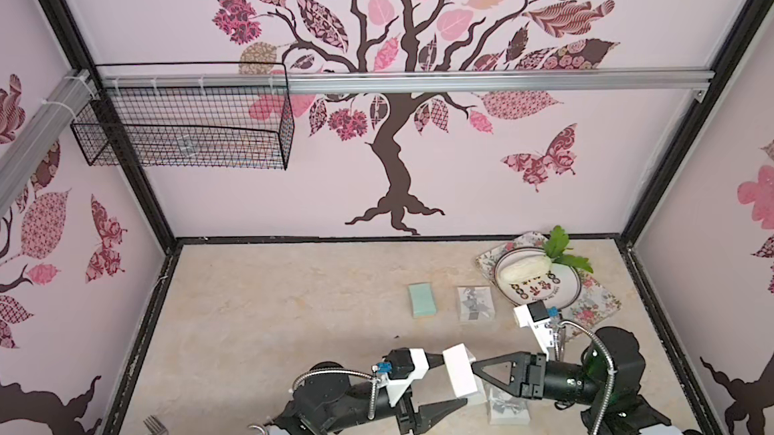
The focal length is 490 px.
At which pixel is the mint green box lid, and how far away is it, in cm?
(422, 303), 107.4 cm
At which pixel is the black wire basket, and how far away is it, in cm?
(206, 115), 96.9 cm
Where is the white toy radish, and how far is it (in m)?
(556, 248), 1.161 m
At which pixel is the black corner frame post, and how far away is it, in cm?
(708, 105), 96.5 cm
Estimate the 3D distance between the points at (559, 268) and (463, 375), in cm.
58.3
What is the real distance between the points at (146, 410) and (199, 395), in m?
0.10
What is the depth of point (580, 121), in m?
1.05
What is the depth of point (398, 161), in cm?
112.0
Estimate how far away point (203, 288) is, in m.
1.13
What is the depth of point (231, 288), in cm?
114.1
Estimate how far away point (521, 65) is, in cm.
94.5
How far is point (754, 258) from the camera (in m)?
0.86
